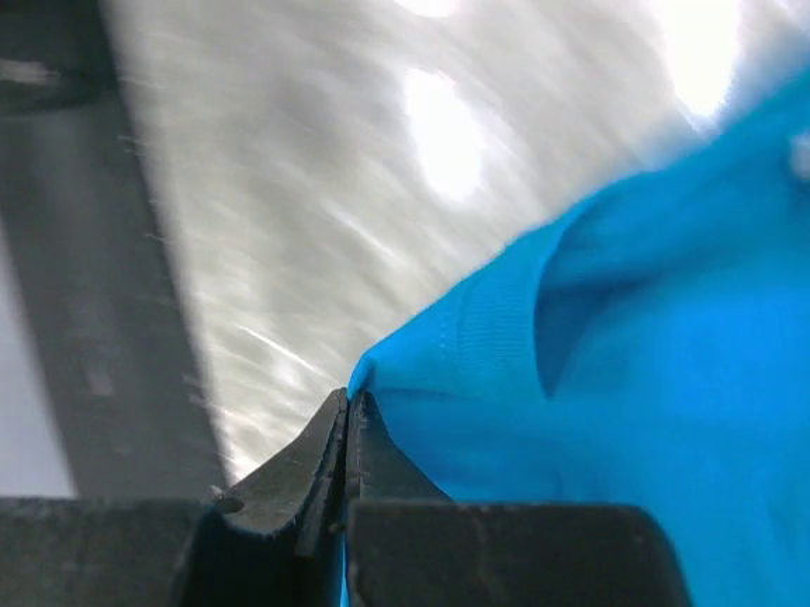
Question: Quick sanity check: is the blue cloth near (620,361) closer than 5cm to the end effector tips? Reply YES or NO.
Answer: NO

